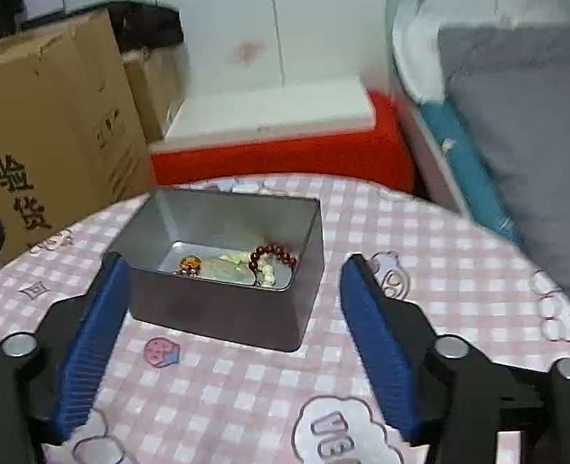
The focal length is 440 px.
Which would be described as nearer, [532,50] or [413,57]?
[532,50]

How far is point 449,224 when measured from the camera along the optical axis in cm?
38.2

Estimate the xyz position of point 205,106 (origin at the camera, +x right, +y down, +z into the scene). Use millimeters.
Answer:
(-265, -419, 1405)

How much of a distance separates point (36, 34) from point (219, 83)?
71.4 centimetres

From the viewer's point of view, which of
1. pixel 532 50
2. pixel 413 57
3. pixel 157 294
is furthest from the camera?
pixel 413 57

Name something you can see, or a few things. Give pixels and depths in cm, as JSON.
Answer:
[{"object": "jewelry", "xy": [242, 261], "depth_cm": 37.3}]

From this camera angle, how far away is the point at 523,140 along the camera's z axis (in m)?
0.813

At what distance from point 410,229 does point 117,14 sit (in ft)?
3.407

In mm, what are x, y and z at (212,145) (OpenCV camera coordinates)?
(-212, -251, 1253)

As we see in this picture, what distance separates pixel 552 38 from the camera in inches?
39.89

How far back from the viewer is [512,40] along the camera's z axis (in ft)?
3.424

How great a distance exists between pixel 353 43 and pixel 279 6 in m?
0.283

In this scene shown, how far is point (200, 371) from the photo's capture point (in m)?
0.298

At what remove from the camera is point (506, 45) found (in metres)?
1.043

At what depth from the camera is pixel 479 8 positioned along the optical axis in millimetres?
1255

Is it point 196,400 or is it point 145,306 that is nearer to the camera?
point 196,400

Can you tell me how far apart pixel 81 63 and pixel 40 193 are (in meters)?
0.323

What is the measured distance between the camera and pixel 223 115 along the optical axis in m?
1.330
